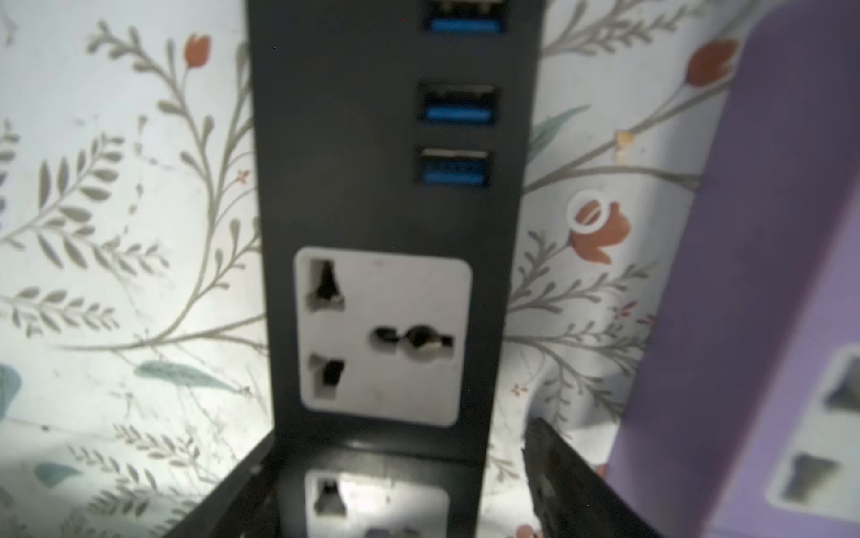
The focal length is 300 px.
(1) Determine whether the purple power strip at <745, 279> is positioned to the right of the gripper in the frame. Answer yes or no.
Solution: Yes
